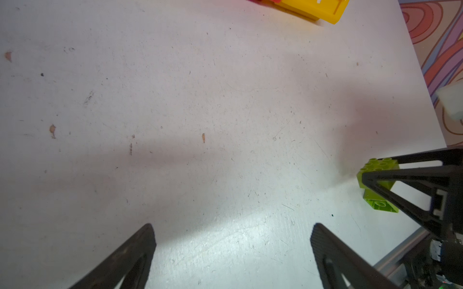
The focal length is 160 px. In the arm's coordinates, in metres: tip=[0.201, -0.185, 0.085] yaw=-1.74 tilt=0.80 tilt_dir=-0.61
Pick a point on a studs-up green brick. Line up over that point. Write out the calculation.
Studs-up green brick: pixel (386, 164)
Spot straight below the gripper: (200, 213)
Gap right in the picture ≈ 0.236 m
Gap up in the picture ≈ 0.050 m
Picture right, in the arm's axes = (cos(yaw), sin(yaw)) = (cos(-1.74), sin(-1.74)) = (-0.168, -0.986)
Picture up, in the arm's axes = (-sin(yaw), cos(yaw)) = (0.986, -0.168)
Move = gap right · picture right + gap up · picture up = 0.236 · (-0.168, -0.986) + 0.050 · (0.986, -0.168) = (0.010, -0.241) m
Target = tip + move = (0.201, -0.185) + (0.010, -0.241) = (0.211, -0.426) m
Distance to move = √(0.010² + (-0.241)²) = 0.241 m
Lined up before the move (within 0.02 m)? 0.241 ≥ 0.02, so no
